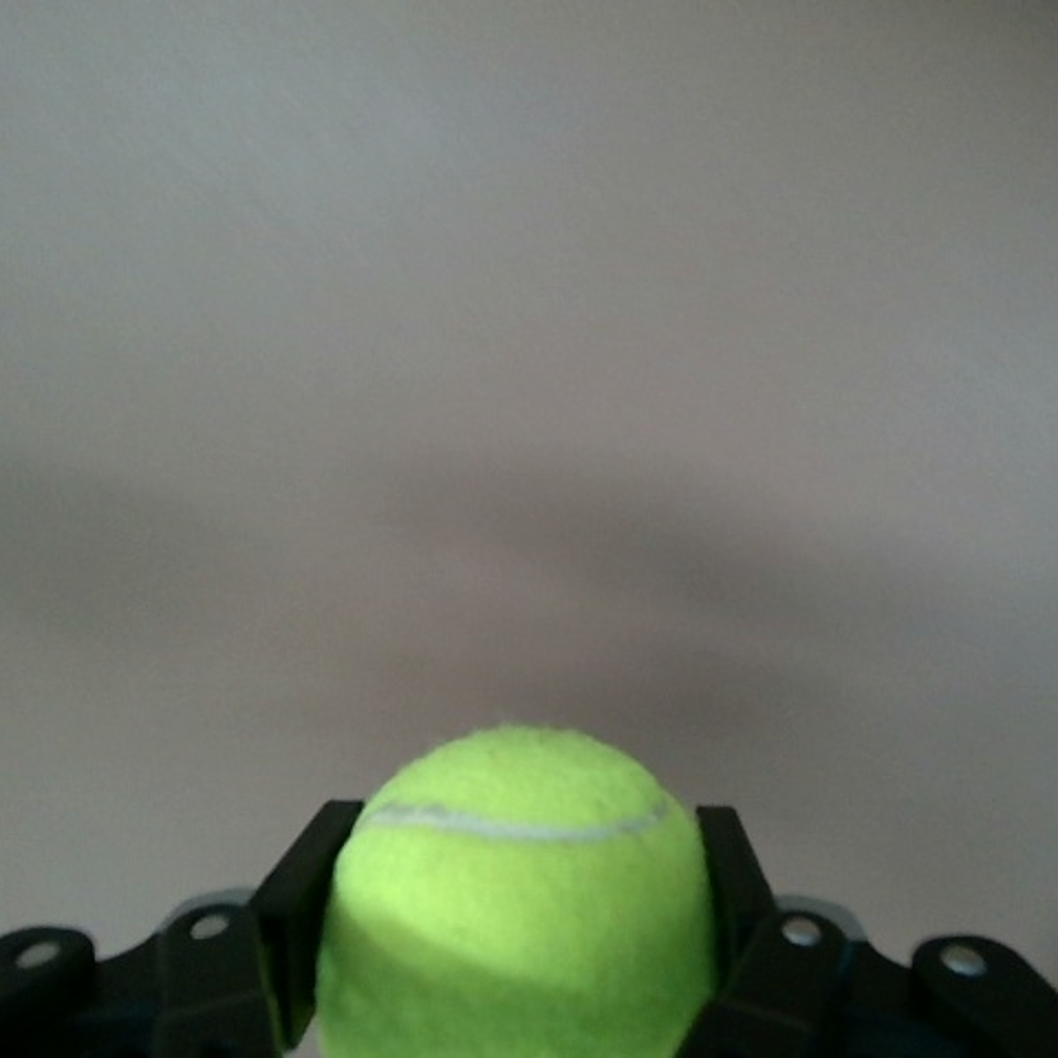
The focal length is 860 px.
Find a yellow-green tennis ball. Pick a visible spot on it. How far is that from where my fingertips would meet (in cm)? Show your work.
Where the fingertips would meet: at (535, 843), depth ≈ 16.4 cm
Yellow-green tennis ball: at (521, 904), depth ≈ 11.5 cm
Forward = object depth − fingertip depth = 11.5 − 16.4 = -4.9 cm
Right of the fingertips ≈ 0.1 cm
Down from the fingertips ≈ -0.9 cm
Distance = √(forward² + right² + down²) = √((-4.9)² + 0.1² + (-0.9)²) = 5.0 cm
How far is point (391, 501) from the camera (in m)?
0.308
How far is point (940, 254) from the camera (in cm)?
30.0
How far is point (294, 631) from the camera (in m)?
0.318
